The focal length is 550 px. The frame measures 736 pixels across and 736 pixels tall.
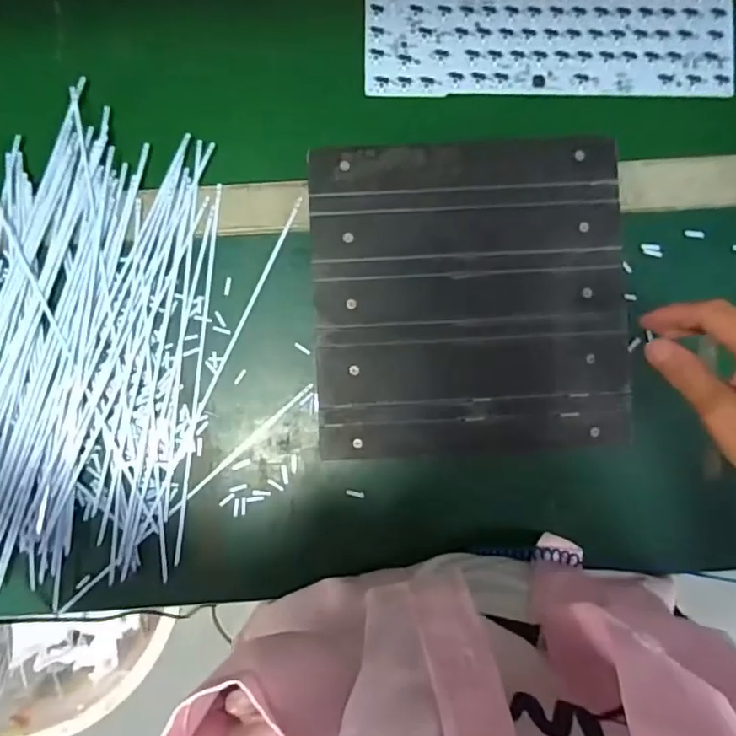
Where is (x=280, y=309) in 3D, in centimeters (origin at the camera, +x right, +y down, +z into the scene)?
(-7.3, -4.8, 45.0)

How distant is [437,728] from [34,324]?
412mm

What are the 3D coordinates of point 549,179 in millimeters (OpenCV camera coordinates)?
(145, -152, 451)

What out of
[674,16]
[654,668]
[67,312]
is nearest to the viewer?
[654,668]

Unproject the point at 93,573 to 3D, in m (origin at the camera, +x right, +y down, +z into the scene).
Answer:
(-0.223, 0.166, 0.439)

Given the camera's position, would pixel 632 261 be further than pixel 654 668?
Yes

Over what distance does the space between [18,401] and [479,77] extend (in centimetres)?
46.5

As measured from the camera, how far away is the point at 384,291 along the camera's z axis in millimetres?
444

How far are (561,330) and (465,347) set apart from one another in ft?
0.24

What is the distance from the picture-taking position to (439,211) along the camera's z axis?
1.449 ft

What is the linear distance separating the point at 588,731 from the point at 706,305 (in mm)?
208

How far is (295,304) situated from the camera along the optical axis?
0.45m

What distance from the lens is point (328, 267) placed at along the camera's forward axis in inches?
17.04

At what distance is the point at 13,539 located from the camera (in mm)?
432

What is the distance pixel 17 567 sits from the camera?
0.43 meters

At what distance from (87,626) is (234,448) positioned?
0.52 meters

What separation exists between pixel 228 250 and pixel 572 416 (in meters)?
0.31

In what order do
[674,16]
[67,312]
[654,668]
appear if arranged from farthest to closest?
[674,16] → [67,312] → [654,668]

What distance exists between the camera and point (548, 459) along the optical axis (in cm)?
44.2

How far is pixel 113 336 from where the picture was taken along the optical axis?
43.8 centimetres

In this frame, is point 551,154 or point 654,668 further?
point 551,154

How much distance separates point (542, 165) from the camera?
45.0 cm
